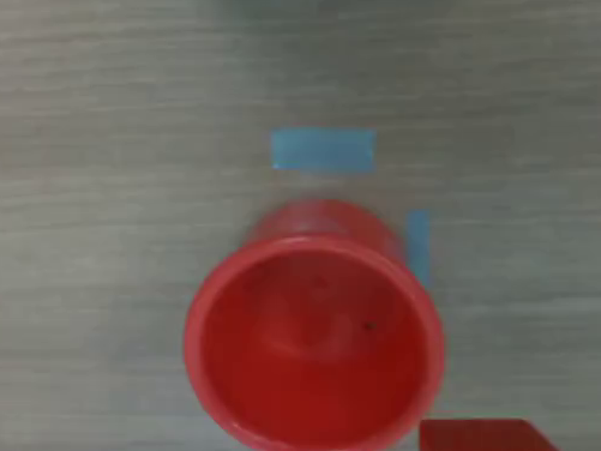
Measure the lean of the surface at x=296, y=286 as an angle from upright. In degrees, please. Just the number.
87
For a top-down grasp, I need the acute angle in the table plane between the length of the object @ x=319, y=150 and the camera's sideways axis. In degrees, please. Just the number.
1
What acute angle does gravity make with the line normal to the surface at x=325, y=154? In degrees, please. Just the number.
1
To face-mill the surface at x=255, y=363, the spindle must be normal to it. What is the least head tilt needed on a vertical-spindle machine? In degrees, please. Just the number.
88
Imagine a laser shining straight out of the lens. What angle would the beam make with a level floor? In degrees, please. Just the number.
71
